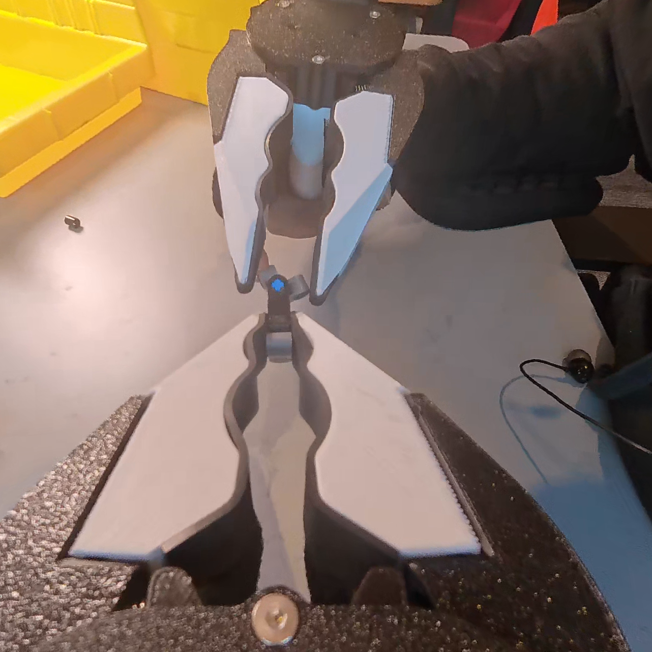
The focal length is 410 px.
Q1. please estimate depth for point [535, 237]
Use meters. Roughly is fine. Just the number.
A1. 0.35

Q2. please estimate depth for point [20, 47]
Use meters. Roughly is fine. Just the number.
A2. 0.43

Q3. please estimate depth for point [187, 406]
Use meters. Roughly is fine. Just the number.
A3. 0.09

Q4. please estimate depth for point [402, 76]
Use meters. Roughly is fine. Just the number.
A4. 0.20

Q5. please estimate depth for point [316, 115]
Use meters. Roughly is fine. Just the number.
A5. 0.21

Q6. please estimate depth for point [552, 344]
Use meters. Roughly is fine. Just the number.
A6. 0.28

